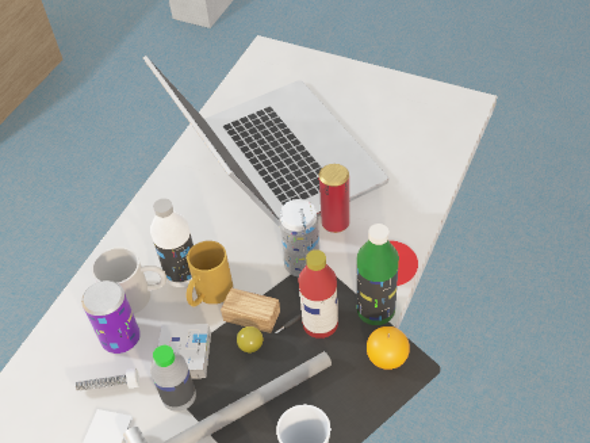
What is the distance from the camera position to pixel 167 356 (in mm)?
1156

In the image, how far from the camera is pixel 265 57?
179.4 centimetres

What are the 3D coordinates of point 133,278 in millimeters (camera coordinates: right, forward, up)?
(-264, 1310, -93)

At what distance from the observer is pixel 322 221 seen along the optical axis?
1.45m

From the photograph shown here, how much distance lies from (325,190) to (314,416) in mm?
414

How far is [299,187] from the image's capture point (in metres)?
1.52

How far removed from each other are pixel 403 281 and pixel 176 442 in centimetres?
47.1

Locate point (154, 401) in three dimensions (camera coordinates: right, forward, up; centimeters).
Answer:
(-22.1, 125.7, -28.5)

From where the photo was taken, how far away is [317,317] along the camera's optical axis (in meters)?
1.26

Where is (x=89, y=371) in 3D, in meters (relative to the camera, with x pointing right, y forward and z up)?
(-0.333, 1.300, -0.244)

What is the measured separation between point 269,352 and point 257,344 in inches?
1.30

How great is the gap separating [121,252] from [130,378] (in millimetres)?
221

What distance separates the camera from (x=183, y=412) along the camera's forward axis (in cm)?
124.1

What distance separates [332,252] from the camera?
1427mm

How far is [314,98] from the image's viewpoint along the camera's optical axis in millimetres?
1679

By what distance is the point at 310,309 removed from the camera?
1.25 m
